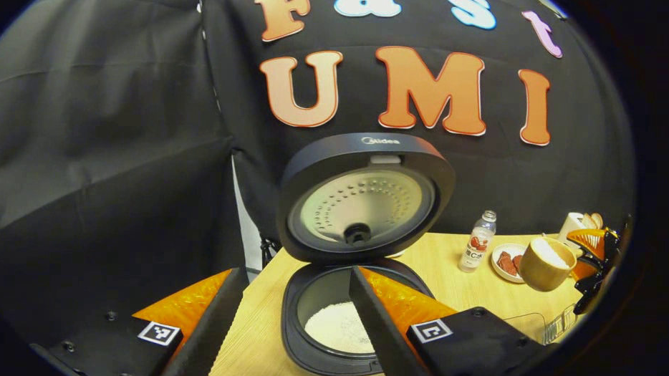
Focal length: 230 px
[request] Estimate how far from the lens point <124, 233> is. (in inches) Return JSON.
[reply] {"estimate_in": 17.4}
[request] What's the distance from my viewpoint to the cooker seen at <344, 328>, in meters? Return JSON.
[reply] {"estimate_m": 0.351}
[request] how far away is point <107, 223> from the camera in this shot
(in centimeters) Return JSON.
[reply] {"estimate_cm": 37.7}
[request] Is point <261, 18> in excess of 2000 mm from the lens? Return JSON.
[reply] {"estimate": false}
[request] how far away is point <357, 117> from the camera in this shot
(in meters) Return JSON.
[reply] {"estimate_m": 0.742}
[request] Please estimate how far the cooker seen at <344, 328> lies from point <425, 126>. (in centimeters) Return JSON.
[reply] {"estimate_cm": 65.3}
